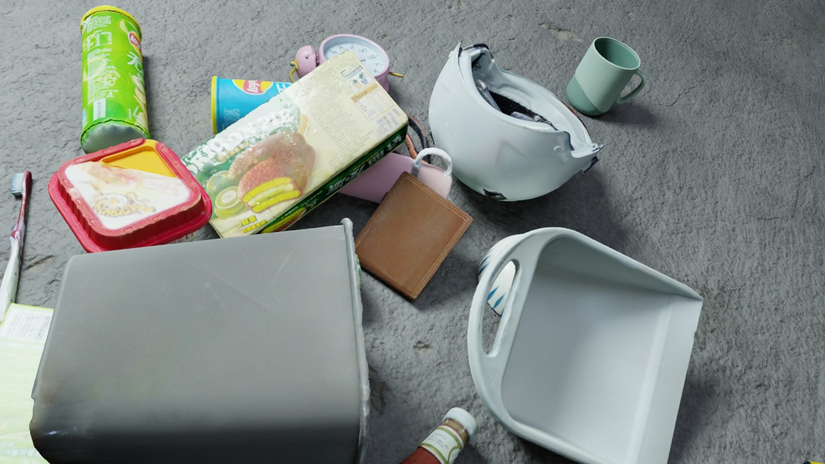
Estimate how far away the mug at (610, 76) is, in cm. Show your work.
Opposite edges: (627, 45), (584, 114)
Real size across the view ≈ 13.6 cm
Size in pixels = √((627 − 584)² + (114 − 45)²) = 81 px
Focal length ≈ 590 px
Depth = focal length × real size ÷ size in pixels = 590 × 13.6 ÷ 81 = 99.1 cm
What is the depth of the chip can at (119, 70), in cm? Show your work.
Opposite edges: (102, 5), (114, 145)
Real size across the view ≈ 16.8 cm
Size in pixels = √((114 − 102)² + (145 − 5)²) = 141 px
Depth = focal length × real size ÷ size in pixels = 590 × 16.8 ÷ 141 = 70.3 cm
